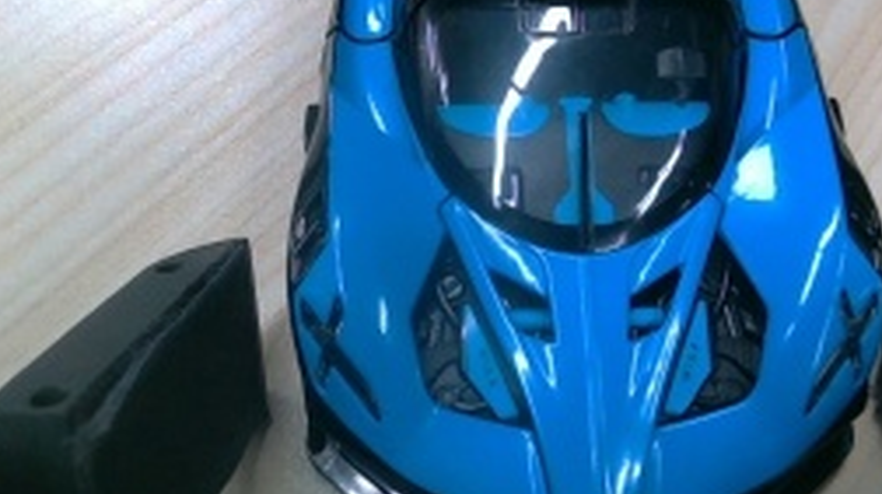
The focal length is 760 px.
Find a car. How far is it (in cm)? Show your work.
Pixel: (586, 261)
Endpoints: (299, 194), (869, 194)
Size in pixels = 869 - 299 = 570 px
True size ≈ 6.2 cm
Distance = focal length · true size / size in pixels = 760 · 6.2 / 570 = 8.3 cm
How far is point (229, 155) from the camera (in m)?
0.119
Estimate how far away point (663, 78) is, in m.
0.085
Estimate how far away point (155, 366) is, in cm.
6.8
